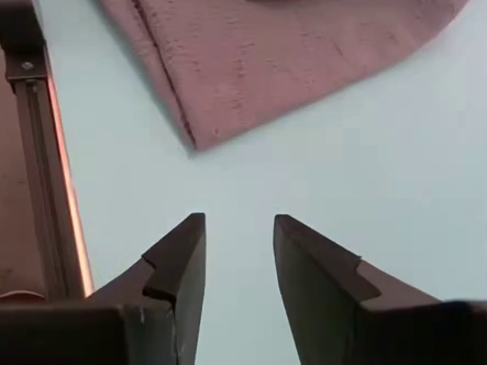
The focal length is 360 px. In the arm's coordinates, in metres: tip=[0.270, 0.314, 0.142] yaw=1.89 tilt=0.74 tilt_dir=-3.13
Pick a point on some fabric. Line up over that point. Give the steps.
Fabric: at (254, 40)
Spot straight below the gripper: (161, 263)
Gap right in the picture ≈ 0.074 m
Gap up in the picture ≈ 0.191 m
Picture right, in the arm's axes = (cos(yaw), sin(yaw)) = (cos(1.89), sin(1.89)) = (-0.314, 0.949)
Picture up, in the arm's axes = (-sin(yaw), cos(yaw)) = (-0.949, -0.314)
Move = gap right · picture right + gap up · picture up = 0.074 · (-0.314, 0.949) + 0.191 · (-0.949, -0.314) = (-0.204, 0.010) m
New position = tip + move = (0.270, 0.314) + (-0.204, 0.010) = (0.066, 0.324) m
Length of the move = √((-0.204)² + 0.010²) = 0.204 m
Lined up before the move (within 0.02 m)? 0.204 ≥ 0.02, so no
